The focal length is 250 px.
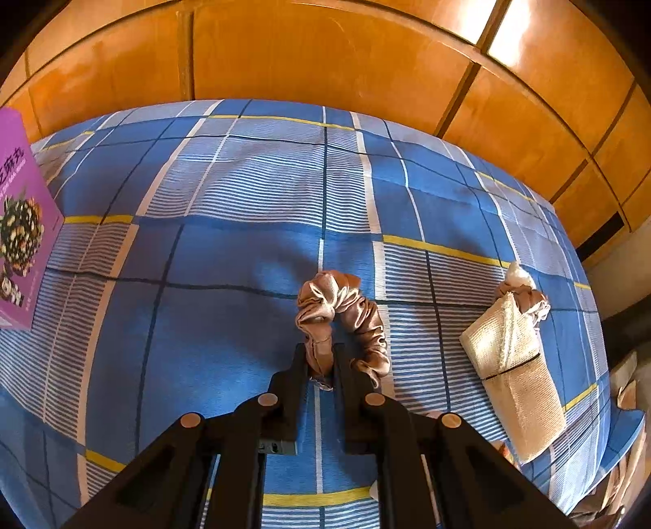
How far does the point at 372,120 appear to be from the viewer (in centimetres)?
26.7

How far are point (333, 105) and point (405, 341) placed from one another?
32.1cm

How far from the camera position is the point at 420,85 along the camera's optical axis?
24.5cm

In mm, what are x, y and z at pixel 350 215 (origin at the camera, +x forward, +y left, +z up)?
(177, -23, 50)

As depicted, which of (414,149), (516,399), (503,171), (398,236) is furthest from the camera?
(503,171)

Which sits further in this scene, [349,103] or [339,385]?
[349,103]

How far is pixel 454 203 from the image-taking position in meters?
0.217

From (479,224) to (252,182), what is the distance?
0.216m

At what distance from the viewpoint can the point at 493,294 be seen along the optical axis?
0.174 meters

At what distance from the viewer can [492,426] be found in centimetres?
12.1

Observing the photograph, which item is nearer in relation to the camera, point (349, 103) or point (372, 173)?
point (372, 173)

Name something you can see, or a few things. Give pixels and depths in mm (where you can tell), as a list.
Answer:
- brown satin scrunchie (346,313): 125 mm
- blue plaid bedspread (224,265): 140 mm
- purple box (20,244)
- beige cloth pouch (513,366): 113 mm

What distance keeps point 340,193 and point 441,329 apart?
12.5 centimetres

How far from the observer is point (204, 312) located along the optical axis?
12.5 cm

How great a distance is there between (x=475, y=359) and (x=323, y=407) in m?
0.094

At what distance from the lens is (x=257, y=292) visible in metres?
0.136

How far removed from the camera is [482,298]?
170 millimetres

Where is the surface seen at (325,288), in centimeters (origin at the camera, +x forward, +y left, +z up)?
(11.2, -0.3, -0.2)
